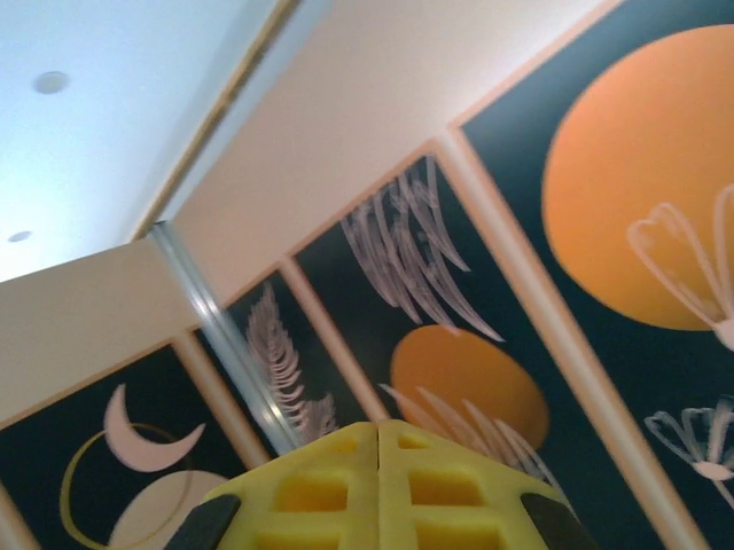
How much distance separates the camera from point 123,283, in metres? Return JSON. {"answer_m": 0.827}
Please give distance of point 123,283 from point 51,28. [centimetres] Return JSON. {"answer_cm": 104.2}
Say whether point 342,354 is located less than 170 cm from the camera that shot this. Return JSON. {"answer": true}
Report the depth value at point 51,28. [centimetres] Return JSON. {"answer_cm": 134.1}
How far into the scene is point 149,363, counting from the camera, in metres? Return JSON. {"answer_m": 0.810}
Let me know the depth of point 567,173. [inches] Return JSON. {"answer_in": 17.4}
